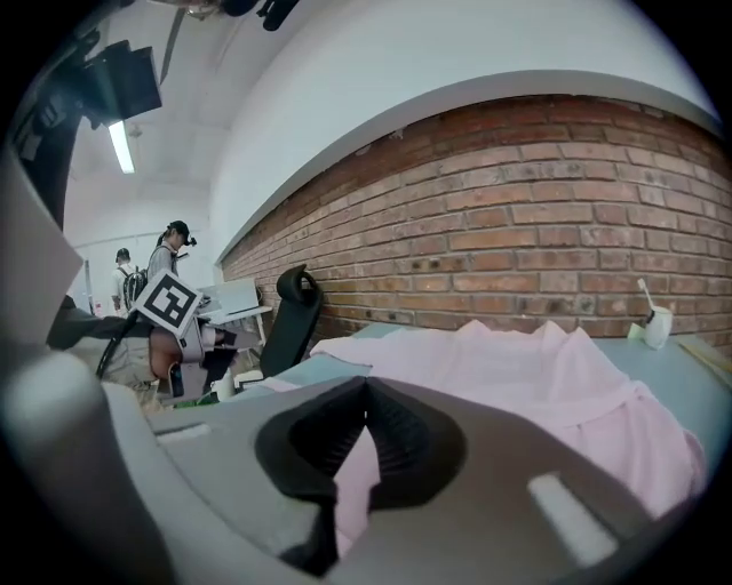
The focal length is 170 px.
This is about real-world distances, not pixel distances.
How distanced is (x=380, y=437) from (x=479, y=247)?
19.52 inches

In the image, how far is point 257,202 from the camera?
0.903 meters

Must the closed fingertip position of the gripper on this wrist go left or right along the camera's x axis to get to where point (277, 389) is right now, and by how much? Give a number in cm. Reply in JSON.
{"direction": "left", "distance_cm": 18.3}

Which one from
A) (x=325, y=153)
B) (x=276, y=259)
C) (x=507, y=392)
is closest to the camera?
(x=507, y=392)

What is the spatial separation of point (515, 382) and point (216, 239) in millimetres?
3106

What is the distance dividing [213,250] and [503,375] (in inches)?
141.38

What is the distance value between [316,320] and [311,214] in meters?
0.550

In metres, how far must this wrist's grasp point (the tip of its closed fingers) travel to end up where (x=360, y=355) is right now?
0.325

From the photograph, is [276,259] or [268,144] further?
[276,259]

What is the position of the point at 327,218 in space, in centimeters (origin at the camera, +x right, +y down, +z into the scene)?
(-18.8, -33.6, 74.9)

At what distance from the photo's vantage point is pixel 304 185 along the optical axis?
811 millimetres

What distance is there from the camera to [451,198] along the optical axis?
439 mm

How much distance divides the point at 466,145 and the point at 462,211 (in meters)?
0.208

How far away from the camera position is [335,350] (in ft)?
1.500

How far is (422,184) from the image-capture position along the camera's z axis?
47.8 cm

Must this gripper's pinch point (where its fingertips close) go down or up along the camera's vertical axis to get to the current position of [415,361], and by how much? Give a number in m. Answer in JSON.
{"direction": "down", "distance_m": 0.099}

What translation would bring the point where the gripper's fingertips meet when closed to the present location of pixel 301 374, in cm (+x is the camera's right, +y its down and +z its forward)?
(-14.8, 13.8, 25.6)

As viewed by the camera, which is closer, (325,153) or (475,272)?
(475,272)

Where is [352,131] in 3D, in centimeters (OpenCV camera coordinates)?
(-5.1, -51.6, 43.7)

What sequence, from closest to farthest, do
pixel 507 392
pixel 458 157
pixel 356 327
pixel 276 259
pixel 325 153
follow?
pixel 507 392 → pixel 458 157 → pixel 325 153 → pixel 356 327 → pixel 276 259

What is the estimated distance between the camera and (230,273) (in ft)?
7.209

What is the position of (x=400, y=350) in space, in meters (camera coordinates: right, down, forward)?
(0.079, 0.143, 0.403)

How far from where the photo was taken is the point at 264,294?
1.355 meters

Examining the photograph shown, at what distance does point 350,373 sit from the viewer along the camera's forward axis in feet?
1.167

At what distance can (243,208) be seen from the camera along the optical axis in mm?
1088

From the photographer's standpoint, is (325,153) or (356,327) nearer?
(325,153)

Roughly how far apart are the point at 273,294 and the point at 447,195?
1.276 metres
